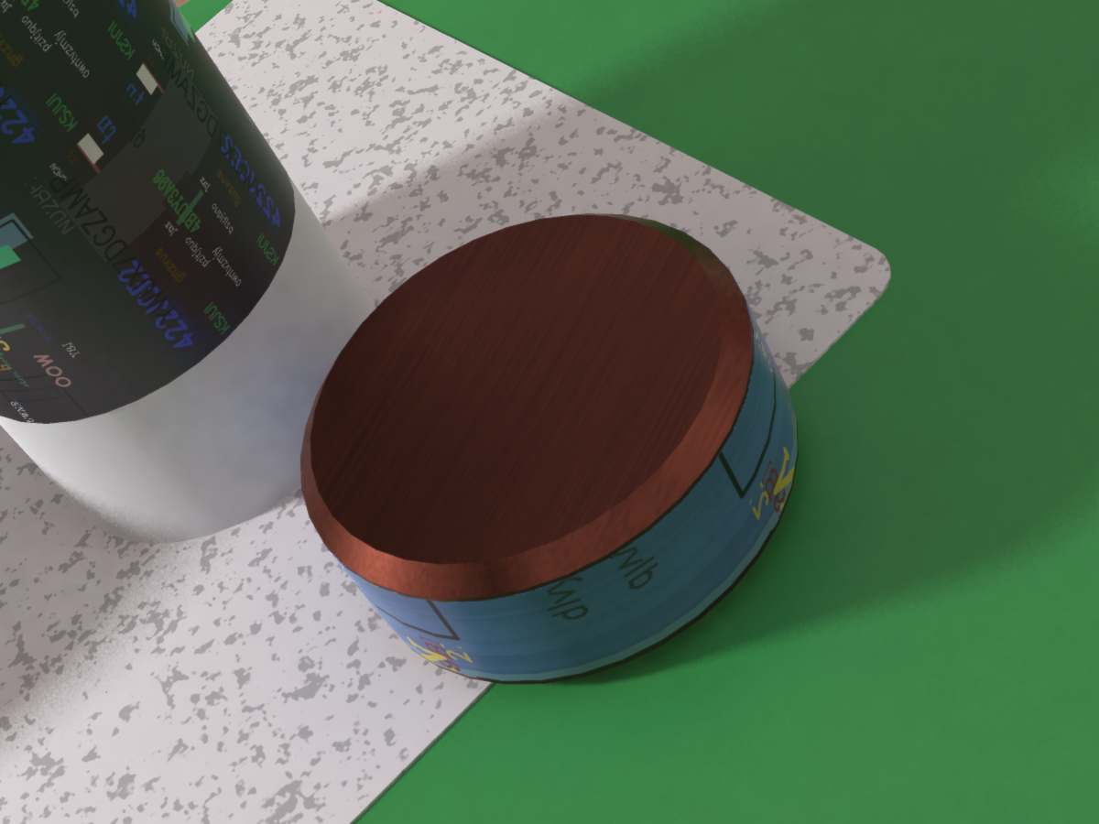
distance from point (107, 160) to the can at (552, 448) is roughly ninety-one millimetres
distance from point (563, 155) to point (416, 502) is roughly one hundred twenty-four millimetres
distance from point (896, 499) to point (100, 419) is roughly one hundred forty-eight millimetres
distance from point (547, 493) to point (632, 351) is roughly thirty millimetres
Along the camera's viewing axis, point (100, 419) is three hundred eighty-seven millimetres out.
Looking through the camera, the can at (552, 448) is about three hundred forty-four millimetres away.
